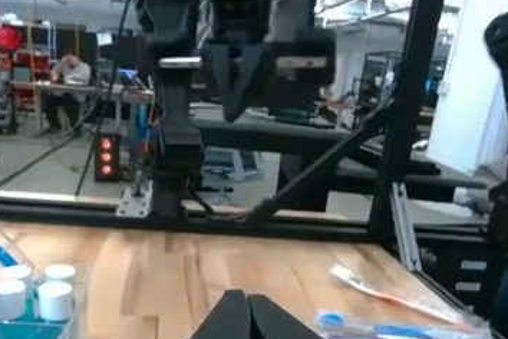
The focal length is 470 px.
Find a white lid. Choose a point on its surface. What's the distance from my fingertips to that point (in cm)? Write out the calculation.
Where the fingertips would meet: at (246, 313), depth ~ 11.0 cm
White lid: at (53, 292), depth ~ 33.1 cm
Ahead = object depth - fingertip depth = 33.1 - 11.0 = 22.1 cm
Right of the fingertips ~ -11.7 cm
Down from the fingertips ~ 2.4 cm
Distance = sqrt(ahead**2 + right**2 + down**2) = sqrt(22.1**2 + (-11.7)**2 + 2.4**2) = 25.1 cm
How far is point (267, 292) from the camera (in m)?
0.58
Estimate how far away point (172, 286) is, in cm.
57.8
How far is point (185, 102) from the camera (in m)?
0.70
